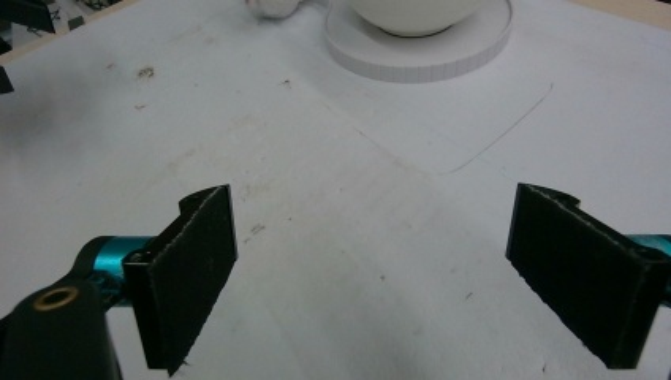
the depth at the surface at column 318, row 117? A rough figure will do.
Roughly 267 millimetres.

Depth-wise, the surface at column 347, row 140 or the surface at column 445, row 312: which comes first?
The surface at column 445, row 312.

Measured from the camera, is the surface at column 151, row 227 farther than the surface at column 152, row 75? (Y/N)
N.

